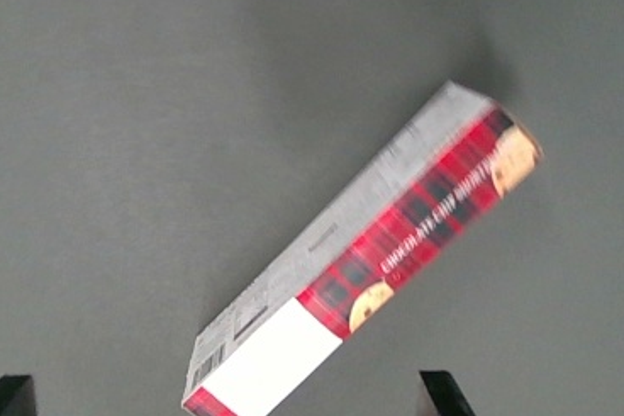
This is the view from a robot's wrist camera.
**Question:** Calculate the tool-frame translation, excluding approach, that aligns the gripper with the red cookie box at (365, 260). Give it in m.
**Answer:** You'd move 0.062m right and 0.025m down.

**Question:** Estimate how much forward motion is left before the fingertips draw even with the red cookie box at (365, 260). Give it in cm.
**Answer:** 16.9cm forward.

